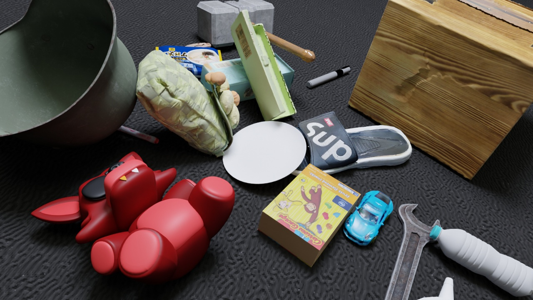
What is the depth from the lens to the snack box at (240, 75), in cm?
75.6
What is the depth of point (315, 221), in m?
0.520
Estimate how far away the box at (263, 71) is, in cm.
68.7
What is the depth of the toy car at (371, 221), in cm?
56.1
